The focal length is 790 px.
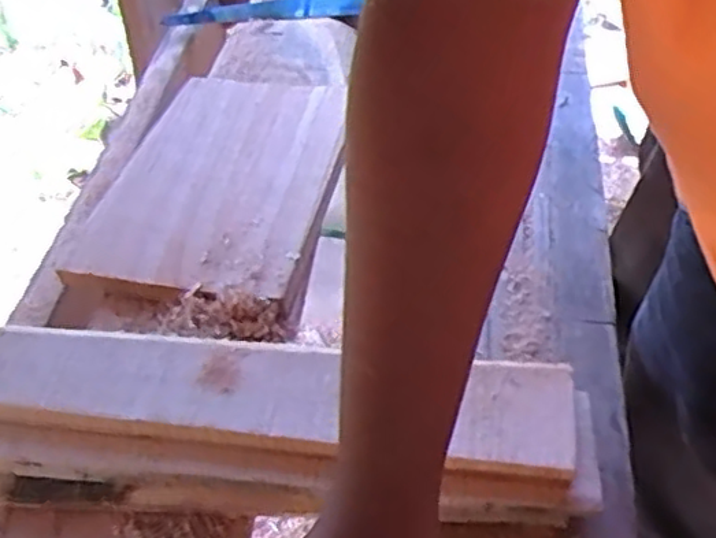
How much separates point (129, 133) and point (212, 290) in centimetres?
39.0

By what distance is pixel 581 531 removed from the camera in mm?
514

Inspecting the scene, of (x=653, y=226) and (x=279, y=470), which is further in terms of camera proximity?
(x=653, y=226)

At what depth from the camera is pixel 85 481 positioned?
533mm

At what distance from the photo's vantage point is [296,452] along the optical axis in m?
0.504

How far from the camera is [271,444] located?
504 millimetres

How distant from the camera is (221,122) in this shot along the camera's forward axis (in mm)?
822

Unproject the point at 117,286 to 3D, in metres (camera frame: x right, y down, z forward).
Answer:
(-0.202, 0.015, 0.660)

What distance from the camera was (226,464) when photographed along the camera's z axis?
0.505 meters

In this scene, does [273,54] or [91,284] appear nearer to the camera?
[91,284]

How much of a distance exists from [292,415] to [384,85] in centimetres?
25.9

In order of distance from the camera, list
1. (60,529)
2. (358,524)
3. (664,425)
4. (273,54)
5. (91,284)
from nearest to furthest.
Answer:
1. (358,524)
2. (60,529)
3. (664,425)
4. (91,284)
5. (273,54)

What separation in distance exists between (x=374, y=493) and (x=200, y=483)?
0.733ft

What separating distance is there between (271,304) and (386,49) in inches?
13.26

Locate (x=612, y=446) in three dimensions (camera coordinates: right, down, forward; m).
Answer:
(0.180, 0.126, 0.563)

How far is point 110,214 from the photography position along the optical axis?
2.364 feet

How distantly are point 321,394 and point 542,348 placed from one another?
0.194m

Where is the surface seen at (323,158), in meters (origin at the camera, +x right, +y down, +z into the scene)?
(-0.034, -0.108, 0.768)

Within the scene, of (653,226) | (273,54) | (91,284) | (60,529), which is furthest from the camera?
(273,54)

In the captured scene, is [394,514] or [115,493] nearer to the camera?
[394,514]

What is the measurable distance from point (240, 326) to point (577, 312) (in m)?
0.268

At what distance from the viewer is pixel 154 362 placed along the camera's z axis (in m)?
0.543

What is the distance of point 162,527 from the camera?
0.524 metres
